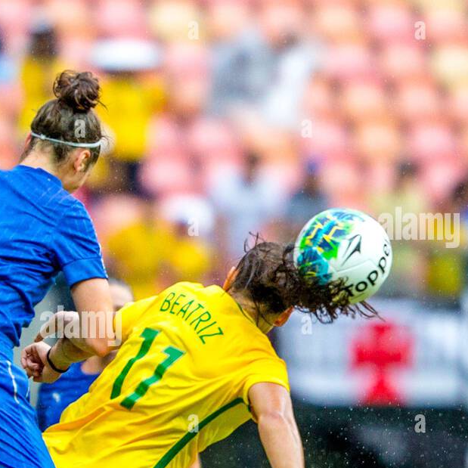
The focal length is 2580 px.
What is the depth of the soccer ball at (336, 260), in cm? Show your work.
Edges: (304, 224), (387, 277)
Actual span ≈ 27.1 cm
Span in pixels = √((387 − 304)² + (277 − 224)²) = 98 px
Depth = focal length × actual span / span in pixels = 2580 × 27.1 / 98 = 713.4 cm
